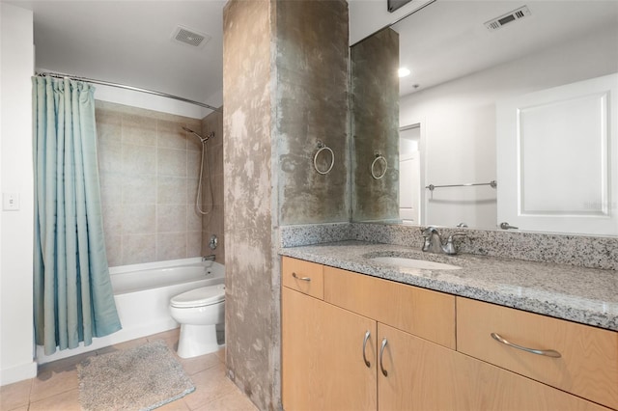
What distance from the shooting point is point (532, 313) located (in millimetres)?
650

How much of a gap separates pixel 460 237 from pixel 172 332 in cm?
246

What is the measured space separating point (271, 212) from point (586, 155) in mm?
1249

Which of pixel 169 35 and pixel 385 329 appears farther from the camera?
pixel 169 35

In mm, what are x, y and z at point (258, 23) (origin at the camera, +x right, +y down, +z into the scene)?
(-272, -976, 1540)

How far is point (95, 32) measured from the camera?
6.91 ft

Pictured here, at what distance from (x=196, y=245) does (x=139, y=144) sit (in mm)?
1308

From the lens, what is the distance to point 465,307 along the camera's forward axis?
755 mm

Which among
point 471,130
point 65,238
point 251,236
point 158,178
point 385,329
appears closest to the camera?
point 385,329

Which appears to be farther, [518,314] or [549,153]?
[549,153]

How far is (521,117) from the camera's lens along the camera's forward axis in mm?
1160

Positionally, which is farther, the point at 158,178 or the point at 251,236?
the point at 158,178

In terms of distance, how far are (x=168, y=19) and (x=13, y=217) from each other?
1644 millimetres

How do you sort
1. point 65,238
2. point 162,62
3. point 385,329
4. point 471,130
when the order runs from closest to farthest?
point 385,329 → point 471,130 → point 65,238 → point 162,62

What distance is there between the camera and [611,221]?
3.16 ft

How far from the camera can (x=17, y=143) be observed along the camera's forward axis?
1.85 metres

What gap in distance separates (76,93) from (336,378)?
253cm

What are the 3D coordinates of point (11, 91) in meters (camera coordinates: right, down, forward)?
(-1.90, -0.73, 1.83)

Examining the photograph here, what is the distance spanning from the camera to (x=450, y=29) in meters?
1.40

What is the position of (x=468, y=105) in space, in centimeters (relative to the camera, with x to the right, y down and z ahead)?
(75, -47, 134)

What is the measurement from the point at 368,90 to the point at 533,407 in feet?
5.32

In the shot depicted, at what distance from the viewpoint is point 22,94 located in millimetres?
1868

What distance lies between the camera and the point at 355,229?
177 centimetres
